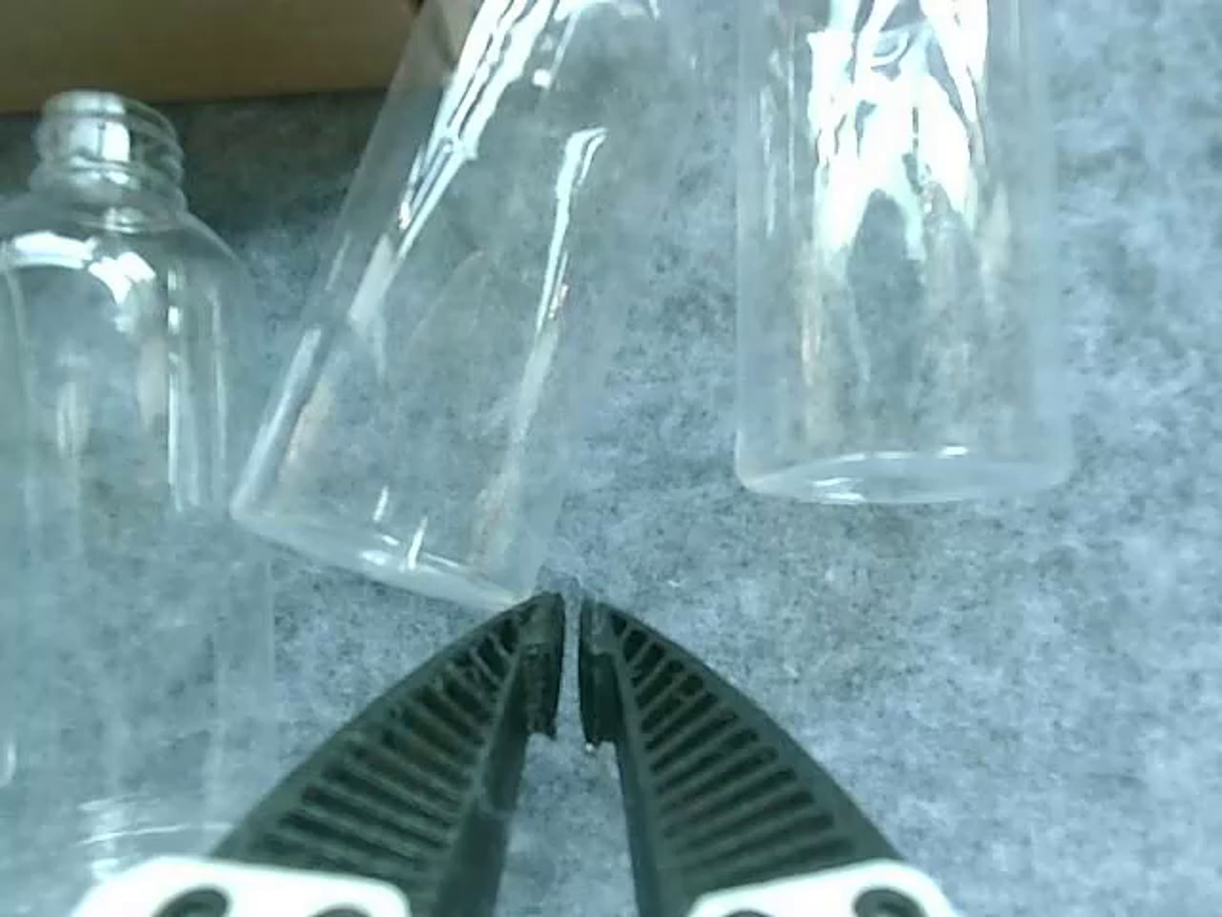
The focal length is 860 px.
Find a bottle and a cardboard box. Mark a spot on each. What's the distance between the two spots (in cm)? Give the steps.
Bottle: pixel (482, 277), depth ~ 14.3 cm
Cardboard box: pixel (146, 48), depth ~ 13.3 cm
Offset in the image plane ~ 6.0 cm
Depth offset = 14.3 - 13.3 = 1.0 cm
Total distance = sqrt(offset in the image plane**2 + depth offset**2) = sqrt(6.0**2 + 1.0**2) = 6.1 cm
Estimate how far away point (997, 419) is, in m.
0.13
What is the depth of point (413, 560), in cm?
13.8
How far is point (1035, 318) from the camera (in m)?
0.14
